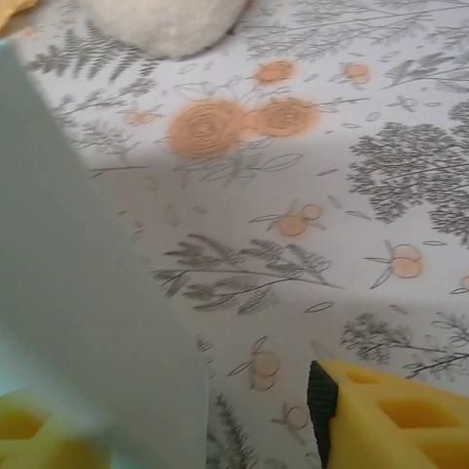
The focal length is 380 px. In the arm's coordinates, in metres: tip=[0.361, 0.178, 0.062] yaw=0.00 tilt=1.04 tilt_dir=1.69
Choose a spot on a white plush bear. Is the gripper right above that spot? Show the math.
White plush bear: pixel (167, 28)
Spot straight below the gripper: (244, 411)
Offset right in the image: about -0.026 m
Offset up in the image: about 0.188 m
Image right, in the arm's axes = (cos(yaw), sin(yaw)) = (cos(0.00), sin(0.00)) = (1.000, 0.000)
Image up, in the arm's axes = (-sin(yaw), cos(yaw)) = (0.000, 1.000)
Move = offset right * image right + offset up * image up = -0.026 * (1.000, 0.000) + 0.188 * (0.000, 1.000) = (-0.026, 0.188) m
New position = tip + move = (0.361, 0.178) + (-0.026, 0.188) = (0.335, 0.366) m
Distance to move = sqrt((-0.026)^2 + 0.188^2) = 0.190 m
Lined up (within 0.02 m)? 0.190 >= 0.02, so no
